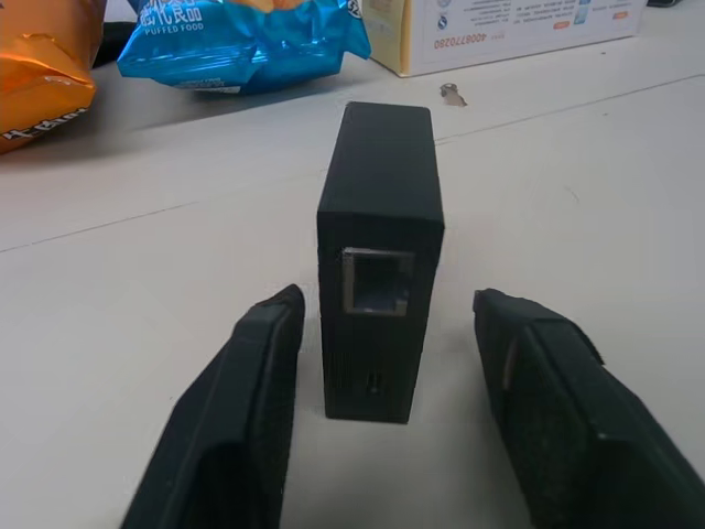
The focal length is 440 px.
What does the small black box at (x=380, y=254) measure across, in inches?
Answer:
0.8 in or so.
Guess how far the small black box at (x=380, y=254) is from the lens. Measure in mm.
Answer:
That's 71 mm.
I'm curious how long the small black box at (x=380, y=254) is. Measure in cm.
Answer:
It measures roughly 7.3 cm.
